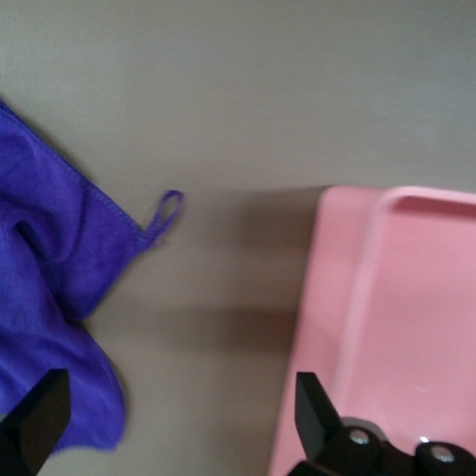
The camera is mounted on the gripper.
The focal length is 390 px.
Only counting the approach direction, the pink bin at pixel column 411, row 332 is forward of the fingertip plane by 12.9 centimeters.
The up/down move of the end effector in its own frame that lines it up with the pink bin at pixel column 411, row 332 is 2.8 centimeters down.
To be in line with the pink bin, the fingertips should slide 16.7 centimeters right.
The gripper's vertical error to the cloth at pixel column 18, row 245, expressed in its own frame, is 4.8 centimeters up.
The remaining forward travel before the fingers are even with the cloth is 7.6 centimeters.
